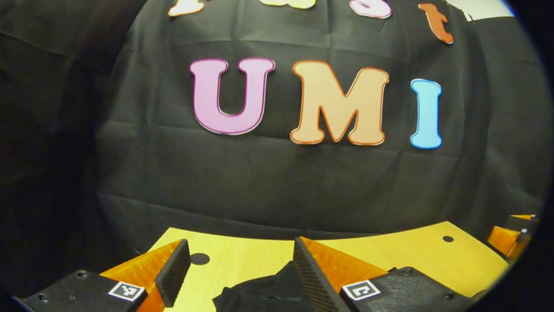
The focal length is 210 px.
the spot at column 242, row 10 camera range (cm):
59.0
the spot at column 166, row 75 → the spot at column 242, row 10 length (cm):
41.4
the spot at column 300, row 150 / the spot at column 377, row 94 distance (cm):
33.6
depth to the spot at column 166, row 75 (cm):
64.0
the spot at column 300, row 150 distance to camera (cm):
64.9
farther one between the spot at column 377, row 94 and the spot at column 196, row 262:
spot at column 377, row 94
